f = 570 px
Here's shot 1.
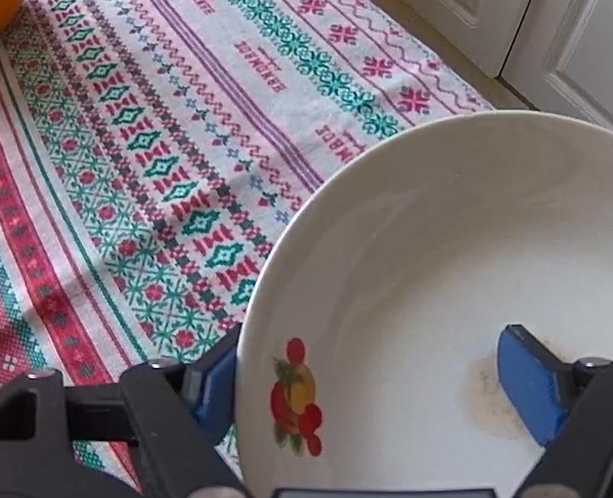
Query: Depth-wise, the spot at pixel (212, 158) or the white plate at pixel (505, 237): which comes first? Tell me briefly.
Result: That's the white plate at pixel (505, 237).
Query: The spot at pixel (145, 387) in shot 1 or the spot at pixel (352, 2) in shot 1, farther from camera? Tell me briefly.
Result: That's the spot at pixel (352, 2) in shot 1.
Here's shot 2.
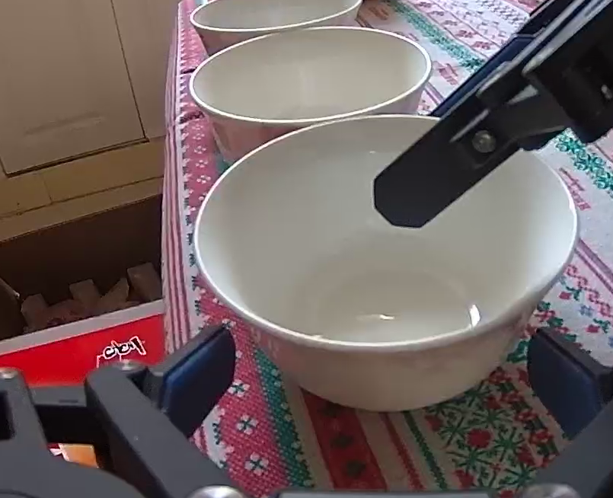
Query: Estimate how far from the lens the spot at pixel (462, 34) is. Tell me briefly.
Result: Estimated at 41.6cm.
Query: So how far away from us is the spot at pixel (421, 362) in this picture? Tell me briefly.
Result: Approximately 12.2cm.
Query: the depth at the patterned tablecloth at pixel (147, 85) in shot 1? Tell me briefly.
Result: Around 26.4cm.
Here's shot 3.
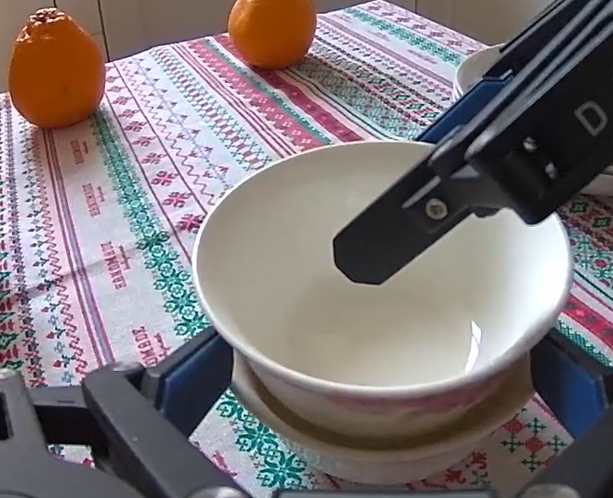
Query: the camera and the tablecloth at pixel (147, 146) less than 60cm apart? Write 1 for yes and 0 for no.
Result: 1
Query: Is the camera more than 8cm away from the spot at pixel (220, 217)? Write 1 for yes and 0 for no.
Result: 1
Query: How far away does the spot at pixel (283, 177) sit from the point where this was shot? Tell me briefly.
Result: Around 18.4cm.
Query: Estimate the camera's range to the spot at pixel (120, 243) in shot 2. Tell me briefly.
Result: The spot at pixel (120, 243) in shot 2 sits about 67.5cm away.
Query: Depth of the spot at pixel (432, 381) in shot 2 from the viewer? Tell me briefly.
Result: About 13.3cm from the camera.
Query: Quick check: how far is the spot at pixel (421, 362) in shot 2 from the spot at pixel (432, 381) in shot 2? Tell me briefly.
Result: It comes to 1.4cm.
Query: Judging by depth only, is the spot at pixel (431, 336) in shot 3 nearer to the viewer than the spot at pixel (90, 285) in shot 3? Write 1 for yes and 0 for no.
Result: 1
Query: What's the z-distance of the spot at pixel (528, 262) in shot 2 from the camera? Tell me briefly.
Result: The camera is 15.9cm from the spot at pixel (528, 262) in shot 2.
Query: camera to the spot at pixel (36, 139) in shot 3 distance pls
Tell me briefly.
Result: It's about 41.5cm away.
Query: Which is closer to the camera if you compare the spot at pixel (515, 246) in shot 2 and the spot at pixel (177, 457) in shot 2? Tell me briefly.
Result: The spot at pixel (177, 457) in shot 2 is nearer the lens.
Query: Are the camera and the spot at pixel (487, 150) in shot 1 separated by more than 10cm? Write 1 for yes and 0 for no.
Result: 1
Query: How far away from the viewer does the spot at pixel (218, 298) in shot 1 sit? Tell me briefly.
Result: 21.3cm, roughly.
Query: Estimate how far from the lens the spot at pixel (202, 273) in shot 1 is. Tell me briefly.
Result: It's roughly 21.7cm from the lens.
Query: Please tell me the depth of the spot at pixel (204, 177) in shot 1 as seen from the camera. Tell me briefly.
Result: Approximately 23.8cm.
